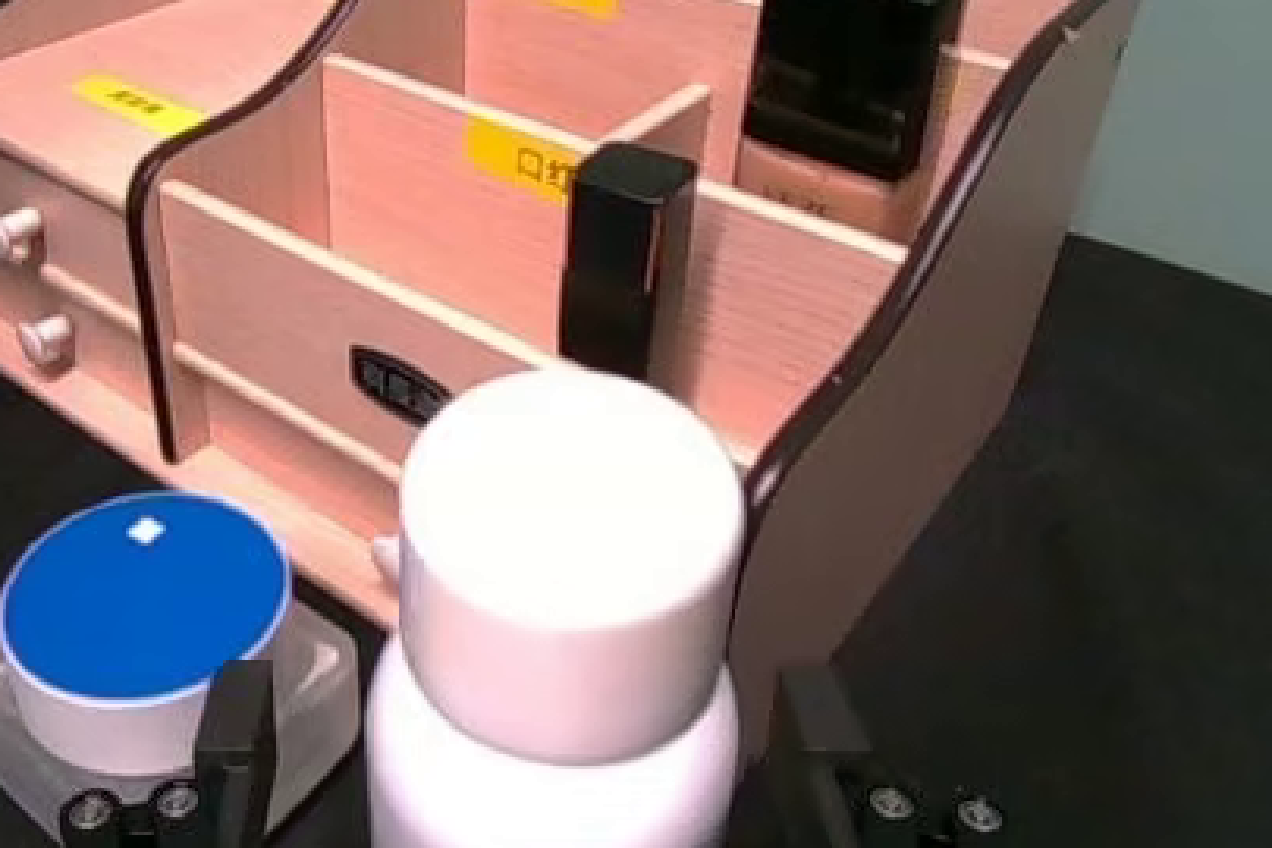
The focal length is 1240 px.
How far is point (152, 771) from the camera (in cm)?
21.6
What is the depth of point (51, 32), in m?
0.380
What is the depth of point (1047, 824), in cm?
25.0
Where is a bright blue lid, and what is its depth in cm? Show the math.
Pixel: (155, 588)
Edge pixels: (1, 596), (287, 596)
Apparent size = 287 − 1 = 286 px
Real size ≈ 5.2 cm
Depth = focal length × real size ÷ apparent size = 1240 × 5.2 ÷ 286 = 22.5 cm
